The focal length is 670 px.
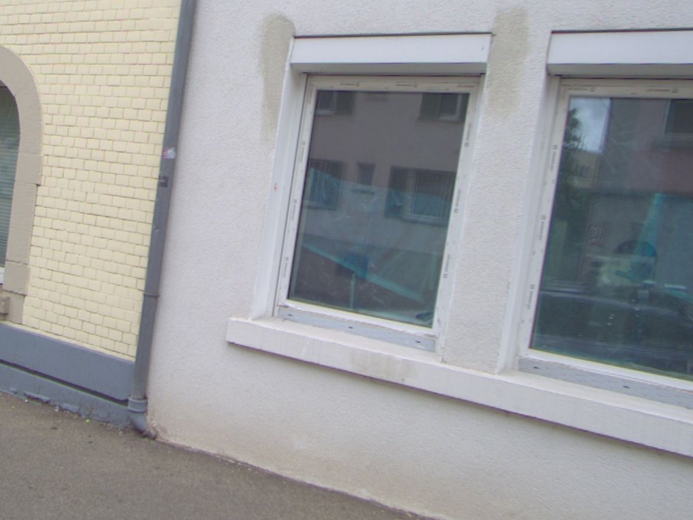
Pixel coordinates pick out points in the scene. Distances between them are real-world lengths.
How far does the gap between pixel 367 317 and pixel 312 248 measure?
0.56 metres

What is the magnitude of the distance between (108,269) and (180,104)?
1.29m

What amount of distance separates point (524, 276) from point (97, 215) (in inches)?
116

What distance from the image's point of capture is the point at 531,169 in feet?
12.2

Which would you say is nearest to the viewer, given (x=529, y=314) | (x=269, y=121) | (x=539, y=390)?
(x=539, y=390)

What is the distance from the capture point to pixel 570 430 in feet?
11.7

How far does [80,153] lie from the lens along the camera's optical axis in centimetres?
484

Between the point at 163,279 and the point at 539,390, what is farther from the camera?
the point at 163,279

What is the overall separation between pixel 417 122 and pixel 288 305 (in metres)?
1.35

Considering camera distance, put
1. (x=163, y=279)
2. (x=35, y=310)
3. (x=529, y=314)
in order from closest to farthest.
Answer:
(x=529, y=314)
(x=163, y=279)
(x=35, y=310)

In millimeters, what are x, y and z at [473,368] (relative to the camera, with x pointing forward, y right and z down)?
(3768, 657, 564)

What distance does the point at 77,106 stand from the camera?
4.87 meters

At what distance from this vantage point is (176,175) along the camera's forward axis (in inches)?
176

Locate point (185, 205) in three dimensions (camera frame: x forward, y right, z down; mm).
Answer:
(4494, -1100, -362)

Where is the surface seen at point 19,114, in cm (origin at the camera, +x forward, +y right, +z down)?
(507, -261, -113)

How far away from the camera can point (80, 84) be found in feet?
16.0

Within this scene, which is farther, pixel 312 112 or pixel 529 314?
pixel 312 112

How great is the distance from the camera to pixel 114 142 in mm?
4746

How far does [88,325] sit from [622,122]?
3.62m

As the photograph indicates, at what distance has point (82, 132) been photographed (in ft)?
15.9

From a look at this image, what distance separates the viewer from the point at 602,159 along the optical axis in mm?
3782

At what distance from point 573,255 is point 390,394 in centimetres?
121

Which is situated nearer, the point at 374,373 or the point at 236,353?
the point at 374,373
